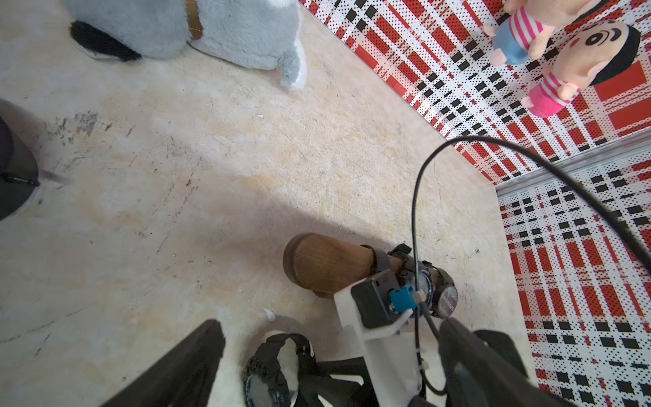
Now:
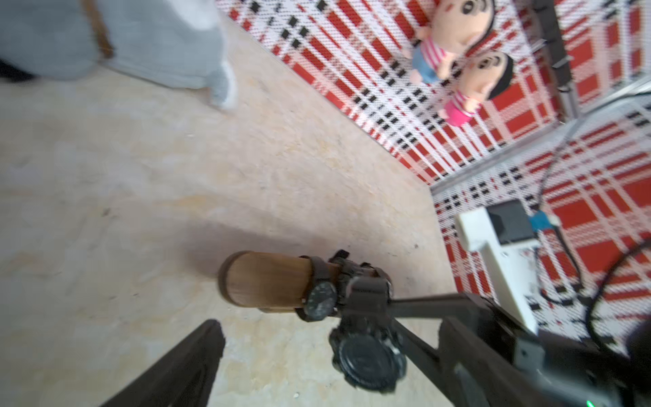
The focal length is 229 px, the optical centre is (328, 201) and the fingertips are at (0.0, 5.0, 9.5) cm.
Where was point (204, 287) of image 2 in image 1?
[267, 263]
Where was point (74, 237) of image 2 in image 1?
[164, 203]
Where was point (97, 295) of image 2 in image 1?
[179, 257]
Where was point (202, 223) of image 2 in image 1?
[267, 201]
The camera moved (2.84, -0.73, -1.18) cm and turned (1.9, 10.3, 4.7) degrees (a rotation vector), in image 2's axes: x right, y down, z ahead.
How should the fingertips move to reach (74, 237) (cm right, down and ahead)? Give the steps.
In image 1: (164, 203)
Lens distortion: small
Without the rotation = (164, 203) rotated by (-1.9, -10.3, -4.7) degrees = (92, 229)
Parallax in x = 92 - 74 = 18 px
Pixels from centre = 92 - 328 = -236 px
Depth = (focal length * move right - pixels from centre * move ahead) / parallax = (229 * 2.84 - (-236) * (-1.18)) / 18 = (650.36 - 278.48) / 18 = 371.88 / 18 = 20.7 cm
Right of the camera ≈ -23.1 cm
Down from the camera ≈ 3.1 cm
From the fingertips = (right, down, depth) - fingertips = (-23.1, 3.1, 20.7) - (0.0, 5.0, 9.5) = (-23.1, -1.9, 11.2) cm
Is that point where the fingertips would close? no
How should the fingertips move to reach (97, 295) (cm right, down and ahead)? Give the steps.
In image 1: (179, 257)
Lens distortion: small
Without the rotation = (179, 257) rotated by (-1.9, -10.3, -4.7) degrees = (116, 290)
Parallax in x = 116 - 97 = 19 px
Pixels from centre = 116 - 328 = -212 px
Depth = (focal length * move right - pixels from centre * move ahead) / parallax = (229 * 2.84 - (-212) * (-1.18)) / 19 = (650.36 - 250.16) / 19 = 400.2 / 19 = 21.1 cm
Right of the camera ≈ -21.4 cm
Down from the camera ≈ 8.2 cm
From the fingertips = (right, down, depth) - fingertips = (-21.4, 8.2, 21.1) - (0.0, 5.0, 9.5) = (-21.4, 3.2, 11.6) cm
Is that point where the fingertips would close? no
